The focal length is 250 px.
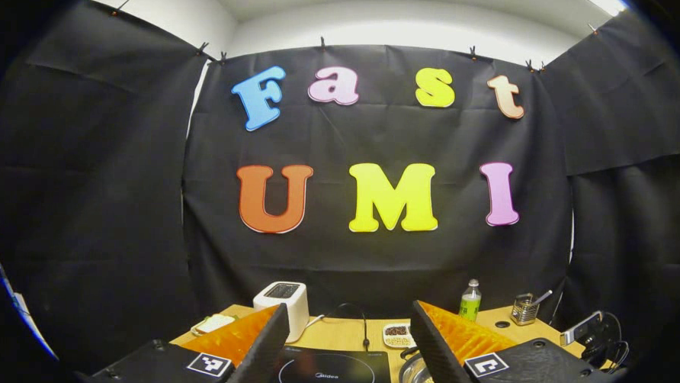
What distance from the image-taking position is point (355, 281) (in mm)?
851

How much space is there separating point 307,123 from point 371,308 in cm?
87.8

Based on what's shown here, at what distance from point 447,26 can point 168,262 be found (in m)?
2.235

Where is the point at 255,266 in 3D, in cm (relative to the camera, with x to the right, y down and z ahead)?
(-33.7, 32.8, 87.1)

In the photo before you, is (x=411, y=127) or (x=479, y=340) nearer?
(x=479, y=340)

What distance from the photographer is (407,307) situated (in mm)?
816

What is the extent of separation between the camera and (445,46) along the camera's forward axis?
44.35 inches

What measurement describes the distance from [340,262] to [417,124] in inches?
27.72

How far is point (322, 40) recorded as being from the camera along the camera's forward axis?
106.9 cm

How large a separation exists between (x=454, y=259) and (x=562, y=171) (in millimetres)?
719

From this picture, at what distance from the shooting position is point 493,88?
929 millimetres

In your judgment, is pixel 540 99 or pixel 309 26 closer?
pixel 540 99

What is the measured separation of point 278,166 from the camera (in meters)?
0.946

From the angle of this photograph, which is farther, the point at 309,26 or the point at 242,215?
the point at 309,26

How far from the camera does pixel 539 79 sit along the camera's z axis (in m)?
0.882

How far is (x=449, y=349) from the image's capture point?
7.6cm

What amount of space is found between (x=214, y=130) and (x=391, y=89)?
2.694ft

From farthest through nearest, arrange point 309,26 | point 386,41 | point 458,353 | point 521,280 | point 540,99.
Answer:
point 309,26, point 386,41, point 540,99, point 521,280, point 458,353

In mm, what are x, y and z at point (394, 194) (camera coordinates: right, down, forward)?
(207, 14, 911)

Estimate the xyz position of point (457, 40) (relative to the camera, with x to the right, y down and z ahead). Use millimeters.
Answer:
(734, -1133, 1167)

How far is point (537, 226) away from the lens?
2.507 feet

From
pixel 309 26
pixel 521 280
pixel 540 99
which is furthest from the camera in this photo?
pixel 309 26

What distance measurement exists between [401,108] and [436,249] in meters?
0.680
